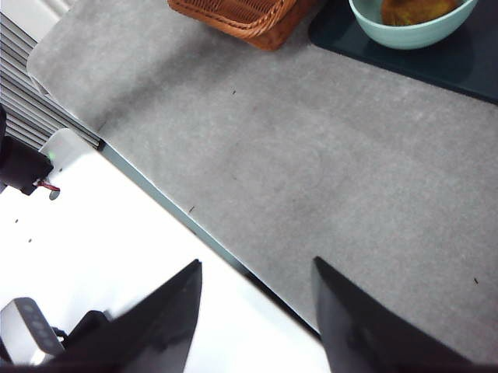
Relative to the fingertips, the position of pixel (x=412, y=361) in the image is lower.
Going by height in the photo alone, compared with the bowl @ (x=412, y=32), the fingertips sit lower.
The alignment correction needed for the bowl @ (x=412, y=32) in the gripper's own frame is 5.4 inches right and 3.4 inches up.
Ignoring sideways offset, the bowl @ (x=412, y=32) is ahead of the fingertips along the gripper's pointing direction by 9.2 inches.
